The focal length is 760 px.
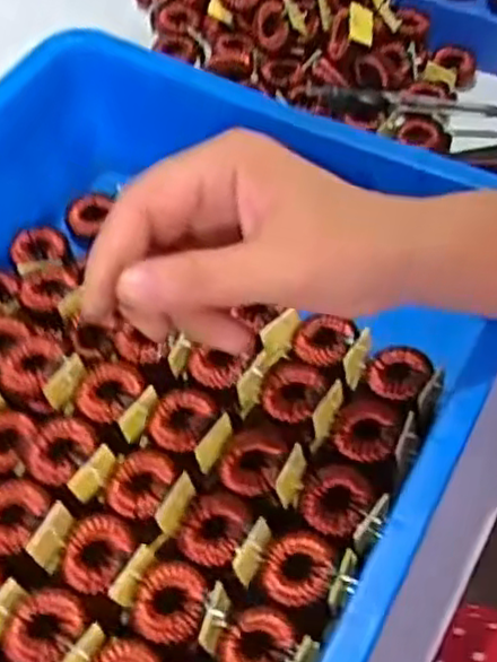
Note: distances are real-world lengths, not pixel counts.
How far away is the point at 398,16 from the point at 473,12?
0.071 m

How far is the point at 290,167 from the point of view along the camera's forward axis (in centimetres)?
28.2

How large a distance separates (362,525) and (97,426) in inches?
5.55

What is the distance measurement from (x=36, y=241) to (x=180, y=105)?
0.403 ft

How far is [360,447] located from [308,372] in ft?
0.171

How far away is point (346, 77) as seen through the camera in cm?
57.5

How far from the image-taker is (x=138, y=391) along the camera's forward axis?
0.394 metres

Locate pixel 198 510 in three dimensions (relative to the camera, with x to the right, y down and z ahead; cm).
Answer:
(-2.3, 8.4, 35.4)

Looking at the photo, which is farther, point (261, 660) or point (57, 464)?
point (57, 464)

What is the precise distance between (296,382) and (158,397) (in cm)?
7.1

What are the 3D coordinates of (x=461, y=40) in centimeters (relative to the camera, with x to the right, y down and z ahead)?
(16.5, -22.1, 60.2)

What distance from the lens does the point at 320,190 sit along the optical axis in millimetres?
286

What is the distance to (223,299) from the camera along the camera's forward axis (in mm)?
271

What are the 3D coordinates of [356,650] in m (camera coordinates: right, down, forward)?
(0.043, 0.128, 0.289)

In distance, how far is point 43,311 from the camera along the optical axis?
0.450 meters

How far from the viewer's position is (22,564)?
344 mm

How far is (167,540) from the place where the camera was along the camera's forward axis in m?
0.356

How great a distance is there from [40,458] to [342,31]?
382 millimetres

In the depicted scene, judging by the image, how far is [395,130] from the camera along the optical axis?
565 mm
